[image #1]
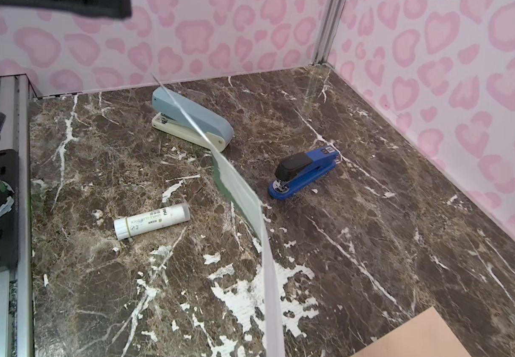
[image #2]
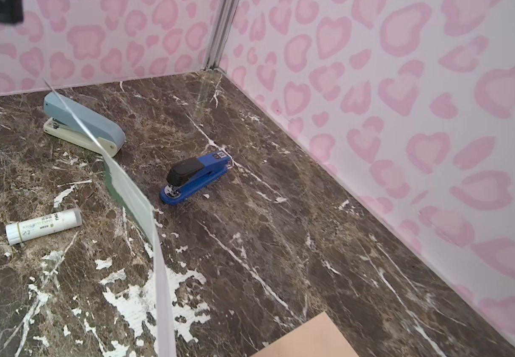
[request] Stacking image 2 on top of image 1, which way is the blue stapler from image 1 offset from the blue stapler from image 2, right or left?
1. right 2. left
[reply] 1. right
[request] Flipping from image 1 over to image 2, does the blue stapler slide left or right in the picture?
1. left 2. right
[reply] 1. left
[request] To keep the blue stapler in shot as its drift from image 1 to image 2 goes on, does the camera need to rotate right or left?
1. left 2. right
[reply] 1. left
